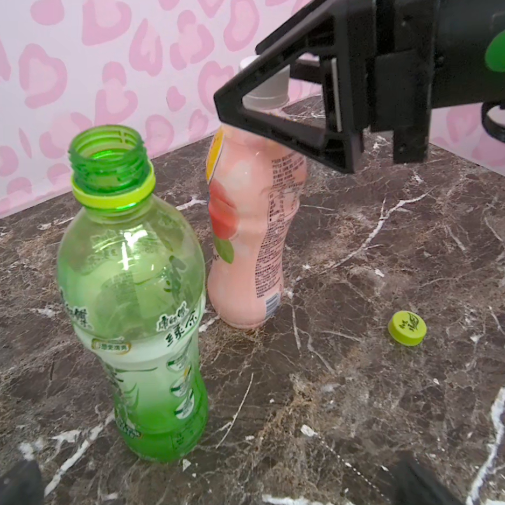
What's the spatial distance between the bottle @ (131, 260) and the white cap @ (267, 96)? approx. 13.0 cm
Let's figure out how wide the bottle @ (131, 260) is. approx. 5.9 cm
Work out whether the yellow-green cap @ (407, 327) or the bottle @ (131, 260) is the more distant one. the yellow-green cap
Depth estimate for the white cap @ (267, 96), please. approx. 20.9 cm
